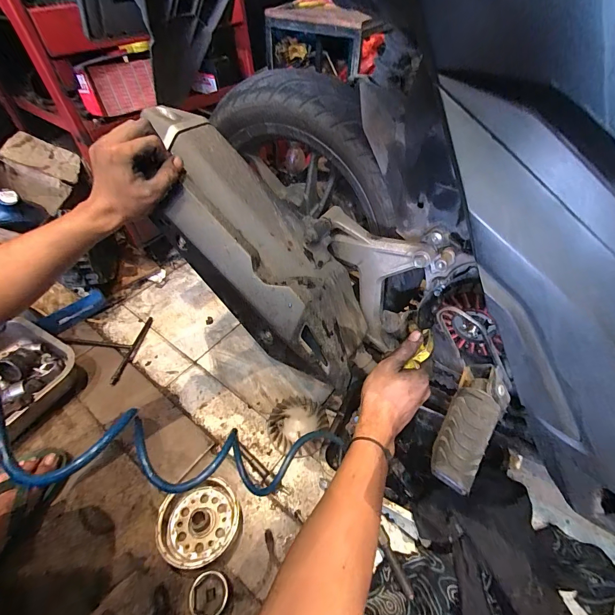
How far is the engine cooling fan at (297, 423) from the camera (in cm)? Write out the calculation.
Edge pixels: (266, 426), (328, 426)
Physical span ≈ 12.6 cm
Span in the image = 328 − 266 = 62 px
Focal length ≈ 320 px
Distance from the camera = focal length × physical span ÷ span in the image = 320 × 12.6 ÷ 62 = 65.0 cm
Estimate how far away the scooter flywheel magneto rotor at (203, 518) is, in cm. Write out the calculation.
Edge pixels: (207, 479), (207, 565)
Physical span ≈ 14.0 cm
Span in the image = 565 − 479 = 86 px
Distance from the camera = focal length × physical span ÷ span in the image = 320 × 14.0 ÷ 86 = 52.1 cm
